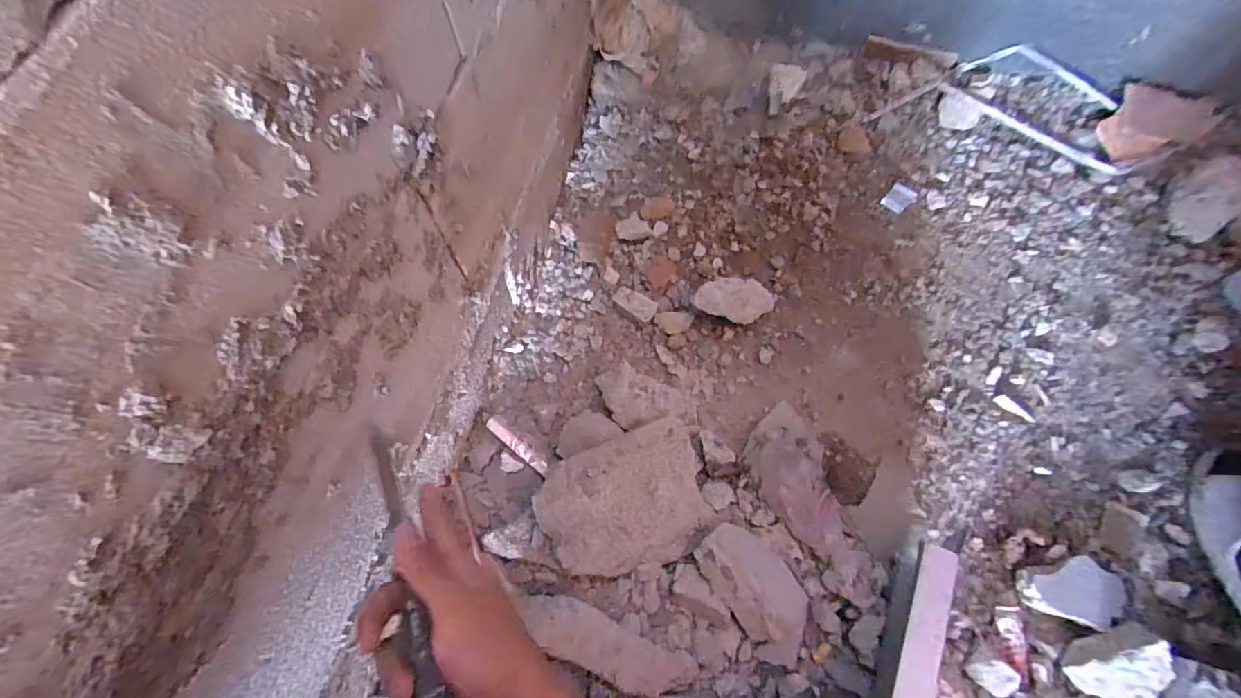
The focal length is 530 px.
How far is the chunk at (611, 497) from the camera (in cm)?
61.0
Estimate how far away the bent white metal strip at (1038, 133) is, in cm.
87.1
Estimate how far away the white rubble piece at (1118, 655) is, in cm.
55.3
